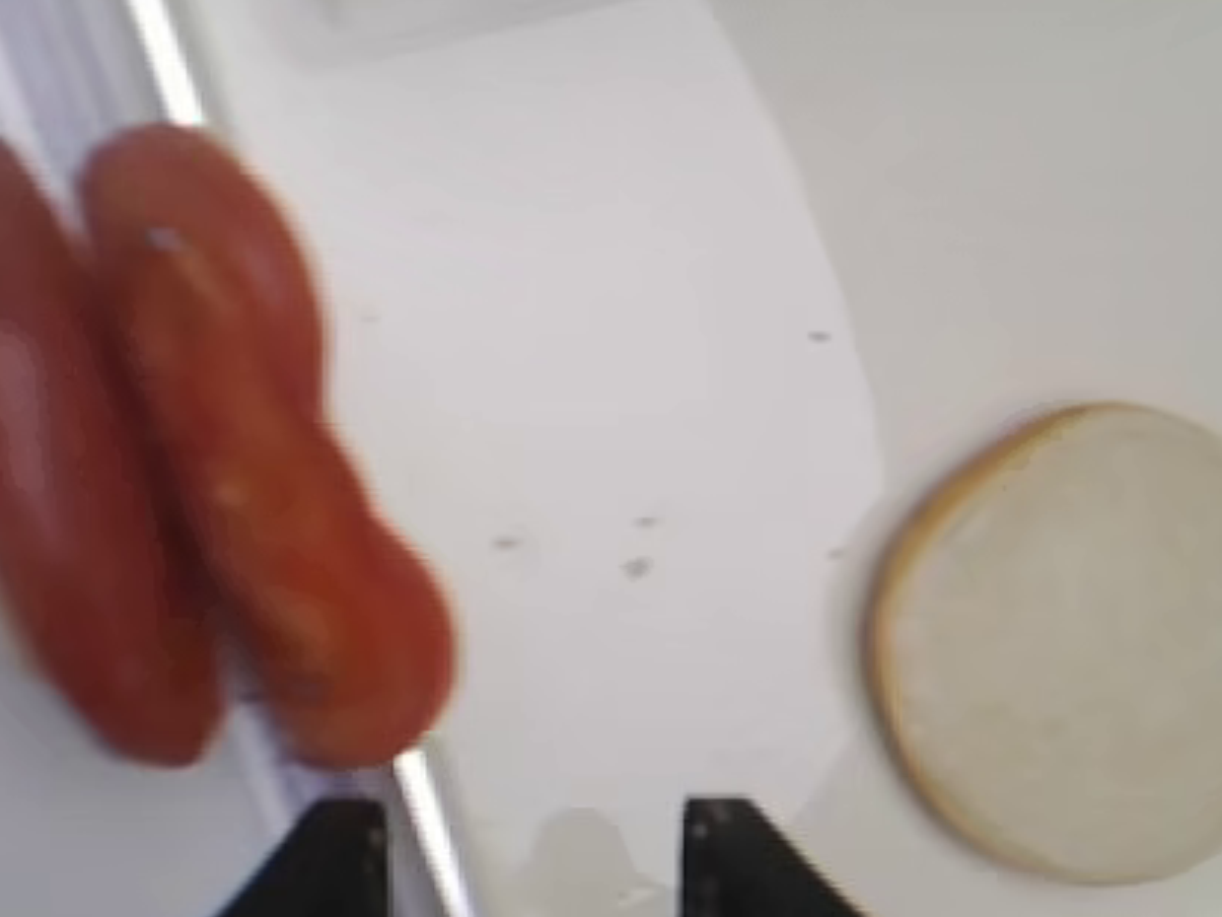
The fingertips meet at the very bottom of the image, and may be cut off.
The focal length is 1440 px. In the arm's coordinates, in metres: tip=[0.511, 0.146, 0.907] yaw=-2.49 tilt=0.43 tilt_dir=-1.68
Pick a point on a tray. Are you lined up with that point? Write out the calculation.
Tray: at (1093, 164)
Where the gripper would land: (348, 728)
Offset right in the image ≈ 0.150 m
Offset up in the image ≈ 0.092 m
Image right, in the arm's axes = (cos(yaw), sin(yaw)) = (cos(-2.49), sin(-2.49)) = (-0.795, -0.606)
Image up, in the arm's axes = (-sin(yaw), cos(yaw)) = (0.606, -0.795)
Move = offset right × image right + offset up × image up = 0.150 × (-0.795, -0.606) + 0.092 × (0.606, -0.795) = (-0.063, -0.164) m
Goal = tip + move = (0.511, 0.146) + (-0.063, -0.164) = (0.448, -0.018) m
Distance to move = √((-0.063)² + (-0.164)²) = 0.176 m
Lined up (within 0.02 m)? 0.176 ≥ 0.02, so no
